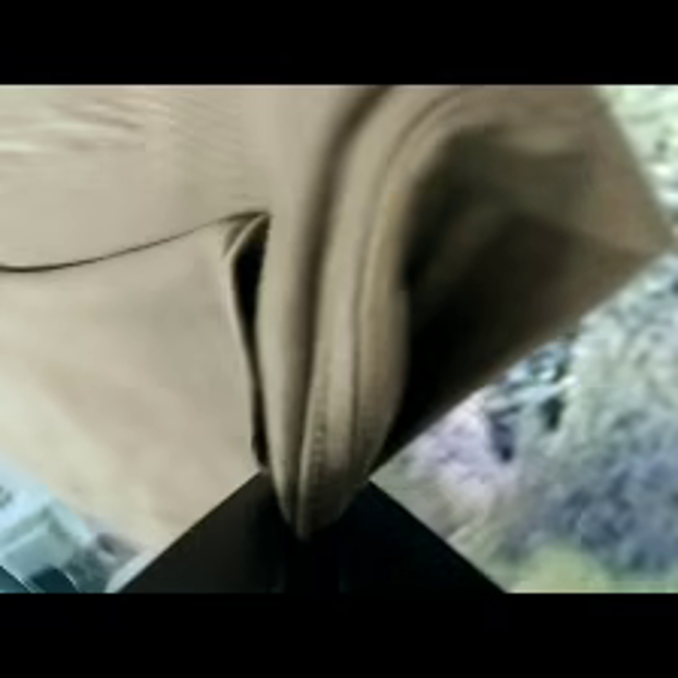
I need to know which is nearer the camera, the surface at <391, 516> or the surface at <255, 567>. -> The surface at <255, 567>
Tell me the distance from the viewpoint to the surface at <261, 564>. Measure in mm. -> 109 millimetres
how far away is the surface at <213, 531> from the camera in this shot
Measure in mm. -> 120 millimetres
